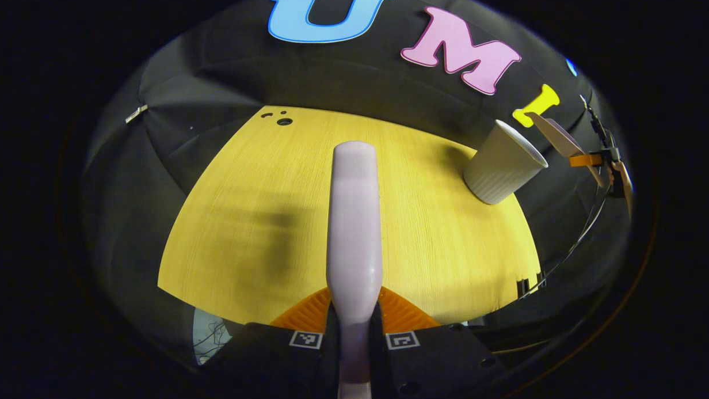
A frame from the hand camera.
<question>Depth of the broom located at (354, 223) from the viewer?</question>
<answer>Approx. 11.2 cm.</answer>
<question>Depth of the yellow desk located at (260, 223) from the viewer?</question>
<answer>Approx. 31.7 cm.</answer>
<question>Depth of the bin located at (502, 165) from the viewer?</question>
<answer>Approx. 37.4 cm.</answer>
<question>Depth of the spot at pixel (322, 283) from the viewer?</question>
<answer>Approx. 27.6 cm.</answer>
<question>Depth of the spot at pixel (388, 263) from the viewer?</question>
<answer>Approx. 32.3 cm.</answer>
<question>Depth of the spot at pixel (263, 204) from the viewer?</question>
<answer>Approx. 34.1 cm.</answer>
